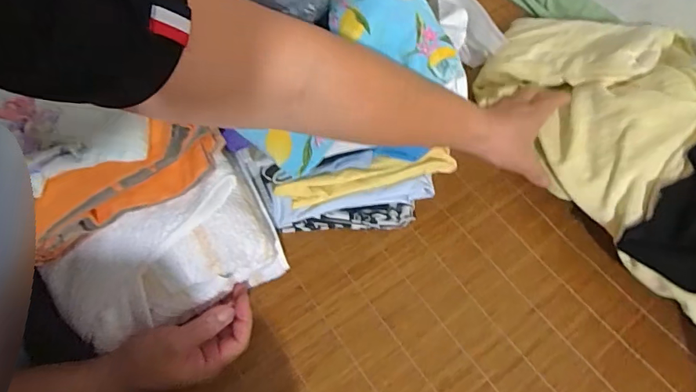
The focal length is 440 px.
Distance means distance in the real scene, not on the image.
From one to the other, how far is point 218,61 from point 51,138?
19.2 centimetres

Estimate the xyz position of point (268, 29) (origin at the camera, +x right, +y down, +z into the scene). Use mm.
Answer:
(-49, -102, 269)

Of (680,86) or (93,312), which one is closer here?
(93,312)

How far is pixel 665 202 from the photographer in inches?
19.16

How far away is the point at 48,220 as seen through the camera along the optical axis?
1.206ft

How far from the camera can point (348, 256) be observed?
50.2 cm

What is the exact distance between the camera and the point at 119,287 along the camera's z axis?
1.244ft

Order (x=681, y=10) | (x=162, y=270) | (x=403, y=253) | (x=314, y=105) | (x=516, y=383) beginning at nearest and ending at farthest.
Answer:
1. (x=314, y=105)
2. (x=162, y=270)
3. (x=516, y=383)
4. (x=403, y=253)
5. (x=681, y=10)

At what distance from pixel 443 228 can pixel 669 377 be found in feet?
0.908

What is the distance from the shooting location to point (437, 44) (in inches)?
14.75

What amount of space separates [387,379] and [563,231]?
286 mm

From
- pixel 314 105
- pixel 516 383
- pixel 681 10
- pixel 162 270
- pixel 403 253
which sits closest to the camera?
pixel 314 105

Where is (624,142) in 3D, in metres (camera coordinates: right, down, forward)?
(0.297, -0.058, 0.472)

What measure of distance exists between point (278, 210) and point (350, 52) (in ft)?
0.784

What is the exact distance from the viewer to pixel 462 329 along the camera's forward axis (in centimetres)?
46.9

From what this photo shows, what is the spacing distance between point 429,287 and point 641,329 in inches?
9.34

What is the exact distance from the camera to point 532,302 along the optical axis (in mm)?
492

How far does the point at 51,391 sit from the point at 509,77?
616mm

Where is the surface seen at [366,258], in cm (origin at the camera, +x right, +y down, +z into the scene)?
(2.1, 7.1, 50.3)

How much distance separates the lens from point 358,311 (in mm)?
473

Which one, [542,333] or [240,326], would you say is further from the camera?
[542,333]

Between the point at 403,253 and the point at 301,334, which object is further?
the point at 403,253

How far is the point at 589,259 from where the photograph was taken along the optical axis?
1.721ft
